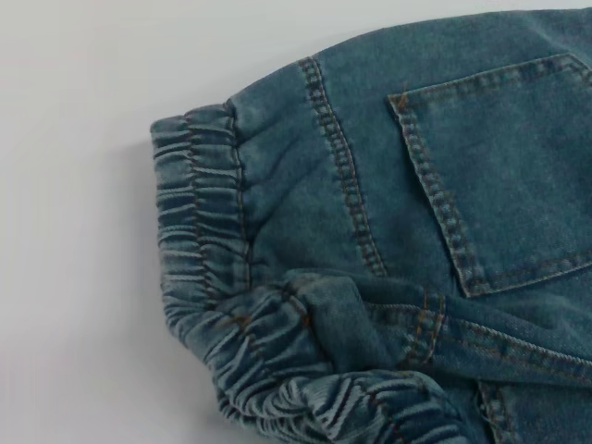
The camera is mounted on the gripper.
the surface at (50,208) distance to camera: 31 cm
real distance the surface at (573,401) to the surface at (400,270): 10 cm
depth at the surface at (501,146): 33 cm
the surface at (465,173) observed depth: 32 cm
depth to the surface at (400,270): 30 cm
